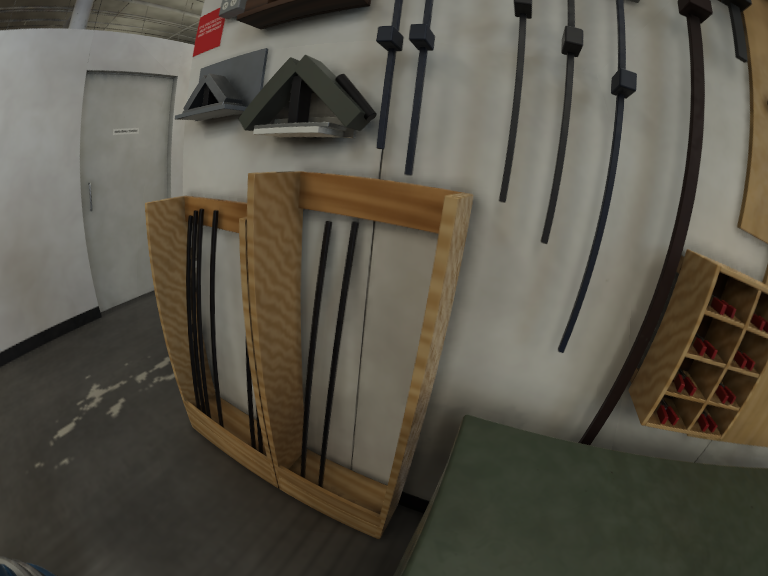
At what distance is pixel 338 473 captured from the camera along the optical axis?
3.677 feet

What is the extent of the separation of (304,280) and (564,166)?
756mm

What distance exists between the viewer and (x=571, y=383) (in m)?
0.69

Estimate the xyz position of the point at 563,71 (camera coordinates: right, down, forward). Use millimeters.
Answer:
(381, -460, 480)

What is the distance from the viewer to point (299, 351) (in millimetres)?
1003

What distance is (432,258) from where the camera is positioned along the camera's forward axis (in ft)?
2.44

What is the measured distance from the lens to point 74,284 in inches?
65.65

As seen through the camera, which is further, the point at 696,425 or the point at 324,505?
the point at 324,505

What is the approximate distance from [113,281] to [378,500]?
2775mm

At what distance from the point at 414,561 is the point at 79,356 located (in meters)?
2.54

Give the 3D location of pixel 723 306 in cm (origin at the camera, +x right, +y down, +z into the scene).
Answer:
(65.7, 3.6, 35.2)

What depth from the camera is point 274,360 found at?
88.1 centimetres

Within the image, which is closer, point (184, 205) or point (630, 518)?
point (630, 518)

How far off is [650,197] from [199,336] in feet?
4.90

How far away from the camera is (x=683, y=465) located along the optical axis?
0.37 metres

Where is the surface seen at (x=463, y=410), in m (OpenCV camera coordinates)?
(0.230, 0.354, 0.843)

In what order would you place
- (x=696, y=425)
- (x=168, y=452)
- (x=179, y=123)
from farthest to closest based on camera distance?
(x=179, y=123) → (x=168, y=452) → (x=696, y=425)

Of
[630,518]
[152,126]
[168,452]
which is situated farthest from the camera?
[152,126]

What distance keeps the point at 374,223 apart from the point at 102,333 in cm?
248.6

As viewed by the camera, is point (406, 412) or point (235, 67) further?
point (235, 67)

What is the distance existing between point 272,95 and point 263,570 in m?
1.51

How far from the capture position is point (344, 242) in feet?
2.71

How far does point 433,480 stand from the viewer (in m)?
0.99
